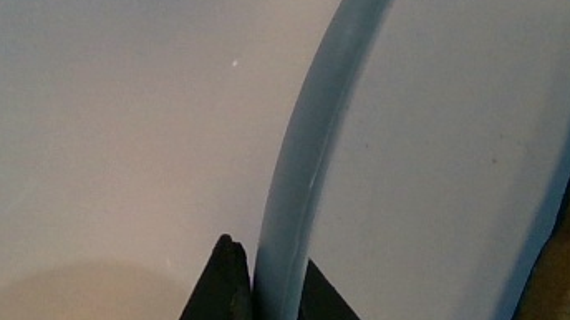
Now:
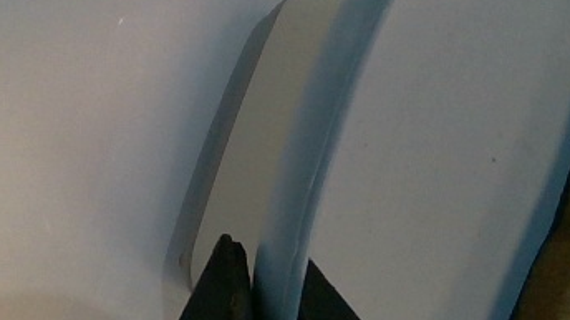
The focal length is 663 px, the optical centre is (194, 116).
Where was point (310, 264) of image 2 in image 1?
on the gripper
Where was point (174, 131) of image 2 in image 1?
hidden
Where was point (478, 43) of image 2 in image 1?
moved
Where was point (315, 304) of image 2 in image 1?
on the gripper
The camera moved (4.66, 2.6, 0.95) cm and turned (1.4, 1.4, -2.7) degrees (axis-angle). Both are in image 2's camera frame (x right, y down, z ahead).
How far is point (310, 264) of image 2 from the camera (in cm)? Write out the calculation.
In image 1: it moves with the camera, so can't triangulate
Estimated depth ≈ 8.7 cm
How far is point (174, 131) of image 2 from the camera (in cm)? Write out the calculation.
In image 1: hidden, so can't triangulate
Estimated depth ≈ 44.2 cm
